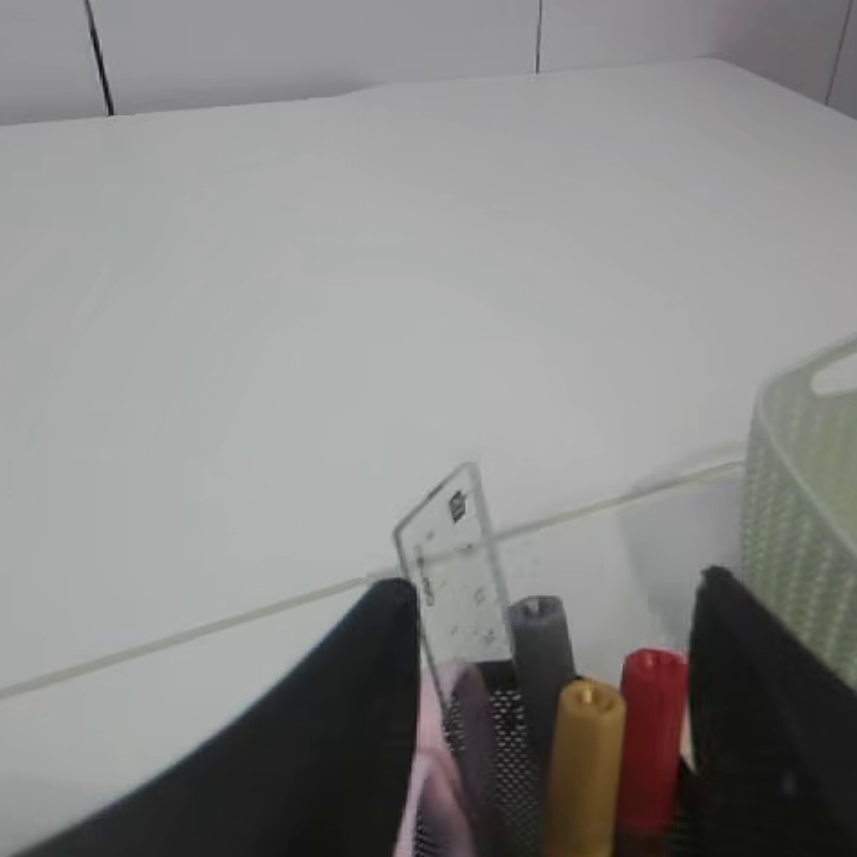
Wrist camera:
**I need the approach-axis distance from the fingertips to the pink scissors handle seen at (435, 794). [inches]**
0.9

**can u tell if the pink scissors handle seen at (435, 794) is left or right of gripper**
left

